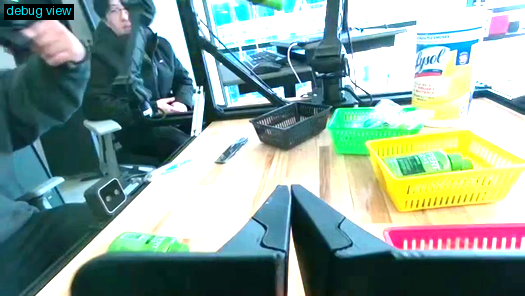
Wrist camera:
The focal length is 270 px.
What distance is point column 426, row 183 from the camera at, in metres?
That's 0.311 m.

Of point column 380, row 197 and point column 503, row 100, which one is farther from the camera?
Point column 503, row 100 is more distant.

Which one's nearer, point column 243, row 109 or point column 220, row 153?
It's point column 220, row 153.

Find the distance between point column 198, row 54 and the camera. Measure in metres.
I'd estimate 0.740 m.

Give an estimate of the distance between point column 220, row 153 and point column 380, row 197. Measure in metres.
Best guess: 0.349 m.

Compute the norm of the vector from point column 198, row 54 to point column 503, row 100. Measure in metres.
Around 0.757 m.

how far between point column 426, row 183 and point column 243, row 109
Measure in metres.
That's roughly 0.607 m.

